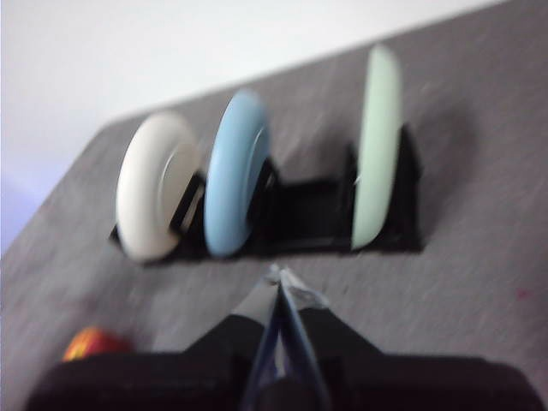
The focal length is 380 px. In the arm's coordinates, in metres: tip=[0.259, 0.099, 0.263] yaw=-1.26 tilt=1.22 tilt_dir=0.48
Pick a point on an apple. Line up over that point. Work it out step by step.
Apple: at (89, 342)
Spot straight below the gripper: below the picture
Gap right in the picture: about -0.313 m
Gap up in the picture: about 0.127 m
Picture right, in the arm's axes = (cos(yaw), sin(yaw)) = (cos(-1.26), sin(-1.26)) = (0.306, -0.952)
Picture up, in the arm's axes = (-sin(yaw), cos(yaw)) = (0.952, 0.306)
Move = gap right * picture right + gap up * picture up = -0.313 * (0.306, -0.952) + 0.127 * (0.952, 0.306) = (0.025, 0.337) m
Target = tip + move = (0.259, 0.099) + (0.025, 0.337) = (0.284, 0.436) m
Length of the move = sqrt(0.025^2 + 0.337^2) = 0.338 m
Lined up before the move (within 0.02 m)? 0.338 >= 0.02, so no
